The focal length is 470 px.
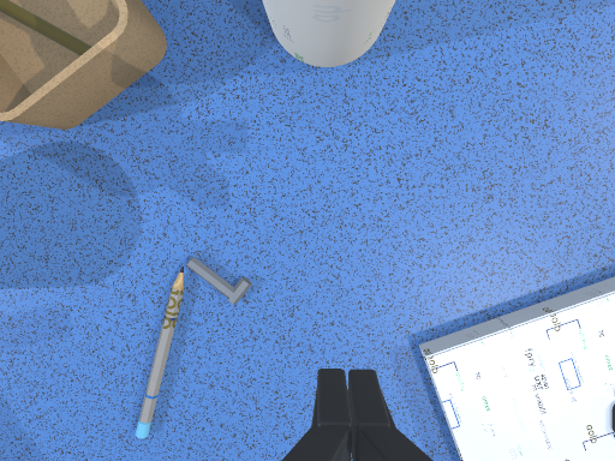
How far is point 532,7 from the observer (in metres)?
0.264

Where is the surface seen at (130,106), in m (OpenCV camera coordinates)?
(-0.104, -0.073, 0.277)

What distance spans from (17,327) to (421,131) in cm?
27.5

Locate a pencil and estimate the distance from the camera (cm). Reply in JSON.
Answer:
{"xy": [160, 357], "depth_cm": 29.0}

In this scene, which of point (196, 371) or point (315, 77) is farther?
point (196, 371)

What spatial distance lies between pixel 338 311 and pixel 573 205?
0.500ft

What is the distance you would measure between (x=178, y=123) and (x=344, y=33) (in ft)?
0.399

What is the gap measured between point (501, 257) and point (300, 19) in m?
0.183

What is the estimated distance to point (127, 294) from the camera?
0.293 meters

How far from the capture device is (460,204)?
28.0cm

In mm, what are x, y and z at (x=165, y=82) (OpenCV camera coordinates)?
(-82, -86, 274)

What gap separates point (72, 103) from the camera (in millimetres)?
249

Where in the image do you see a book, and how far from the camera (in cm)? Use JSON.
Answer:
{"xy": [532, 381], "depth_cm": 27.4}

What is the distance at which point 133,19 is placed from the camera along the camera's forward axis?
22.3 cm

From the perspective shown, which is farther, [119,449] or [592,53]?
[119,449]

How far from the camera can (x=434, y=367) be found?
275mm

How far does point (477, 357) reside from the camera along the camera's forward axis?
0.896ft

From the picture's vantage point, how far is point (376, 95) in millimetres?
273

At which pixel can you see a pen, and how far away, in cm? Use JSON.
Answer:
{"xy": [43, 27], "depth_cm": 26.1}

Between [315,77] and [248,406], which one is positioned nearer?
[315,77]

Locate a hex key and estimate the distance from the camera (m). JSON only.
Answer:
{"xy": [220, 282], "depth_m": 0.283}
